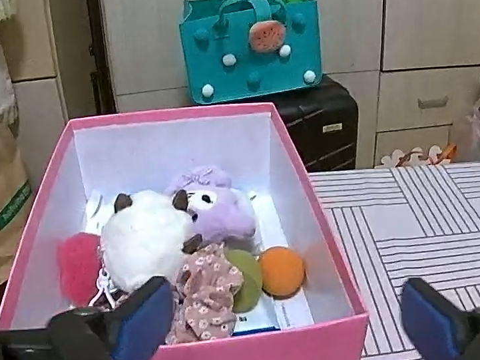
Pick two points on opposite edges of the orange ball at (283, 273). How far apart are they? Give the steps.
Real size ≈ 4.3 cm
Endpoints: (279, 247), (287, 298)
Size in pixels = √((287 − 279)² + (298 − 247)²) = 52 px
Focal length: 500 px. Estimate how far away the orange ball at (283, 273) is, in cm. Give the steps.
Distance = focal length × real size ÷ size in pixels = 500 × 4.3 ÷ 52 = 41.3 cm
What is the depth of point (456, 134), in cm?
146.3
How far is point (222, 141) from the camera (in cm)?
49.9
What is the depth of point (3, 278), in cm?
107.4
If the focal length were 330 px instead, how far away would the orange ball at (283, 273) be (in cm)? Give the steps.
Distance = focal length × real size ÷ size in pixels = 330 × 4.3 ÷ 52 = 27.3 cm
